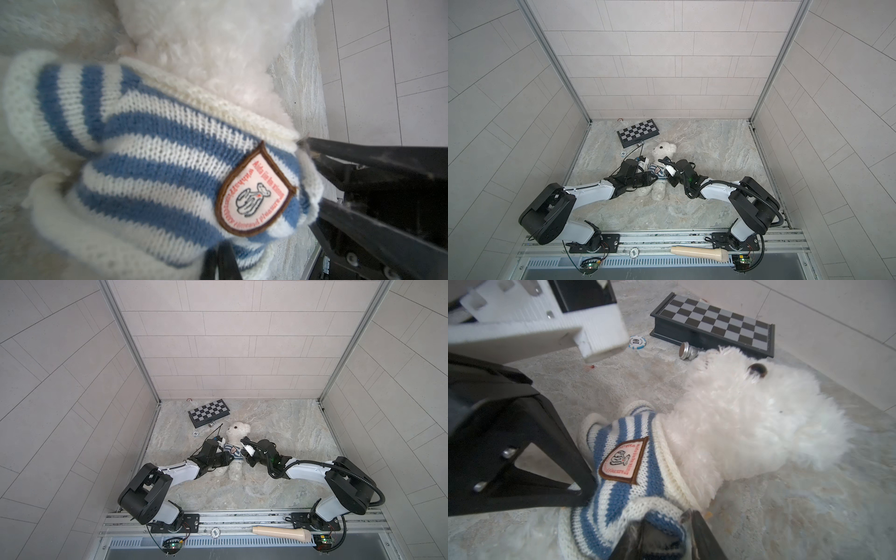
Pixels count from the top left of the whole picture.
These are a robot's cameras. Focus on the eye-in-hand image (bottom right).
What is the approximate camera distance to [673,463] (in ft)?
0.316

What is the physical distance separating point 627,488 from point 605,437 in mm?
47

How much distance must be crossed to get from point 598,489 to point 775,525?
203 millimetres

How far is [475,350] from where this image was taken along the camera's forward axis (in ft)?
0.245

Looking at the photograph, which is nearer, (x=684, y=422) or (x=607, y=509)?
(x=607, y=509)

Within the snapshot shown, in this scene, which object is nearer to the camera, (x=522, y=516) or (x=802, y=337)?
(x=522, y=516)

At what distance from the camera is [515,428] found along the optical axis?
0.264 ft

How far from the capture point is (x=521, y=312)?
0.248 feet

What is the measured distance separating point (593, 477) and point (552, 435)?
0.042m

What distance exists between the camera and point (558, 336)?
0.285 ft

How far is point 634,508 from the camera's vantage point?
8.4cm

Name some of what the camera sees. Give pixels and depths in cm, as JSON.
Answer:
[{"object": "badge", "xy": [624, 460], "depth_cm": 10.5}, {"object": "blue-and-white striped shirt", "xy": [622, 490], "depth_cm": 9.4}, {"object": "folded chessboard", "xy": [714, 321], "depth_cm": 33.3}]

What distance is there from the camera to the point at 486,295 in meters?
0.072

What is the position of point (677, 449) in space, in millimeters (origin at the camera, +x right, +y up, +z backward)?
(10, -12, -110)

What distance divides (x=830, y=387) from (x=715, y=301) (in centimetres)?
37.1

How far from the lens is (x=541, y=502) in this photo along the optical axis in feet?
0.336

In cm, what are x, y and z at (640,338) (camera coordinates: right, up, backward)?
(-4.9, 18.3, -33.5)

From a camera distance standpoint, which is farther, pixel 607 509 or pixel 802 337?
pixel 802 337
